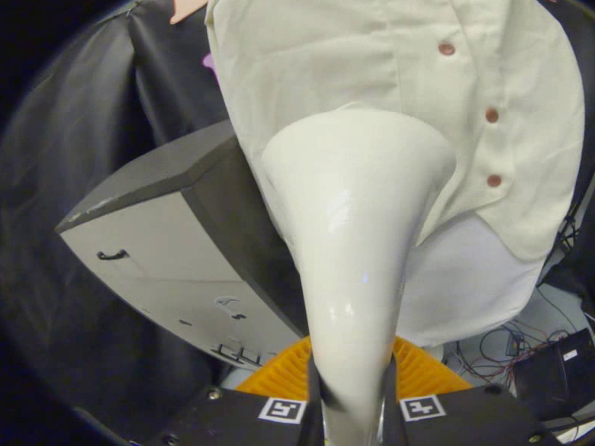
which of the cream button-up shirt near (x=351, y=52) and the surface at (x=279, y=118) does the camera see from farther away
the surface at (x=279, y=118)
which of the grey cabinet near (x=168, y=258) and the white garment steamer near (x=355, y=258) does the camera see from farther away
the grey cabinet
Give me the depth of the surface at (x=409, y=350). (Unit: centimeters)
approximately 10.0 cm
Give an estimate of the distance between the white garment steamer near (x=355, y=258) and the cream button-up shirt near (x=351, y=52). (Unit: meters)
approximately 0.183 m
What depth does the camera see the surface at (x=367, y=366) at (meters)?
approximately 0.087 m
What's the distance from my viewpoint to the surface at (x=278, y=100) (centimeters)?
approximately 19.2 cm
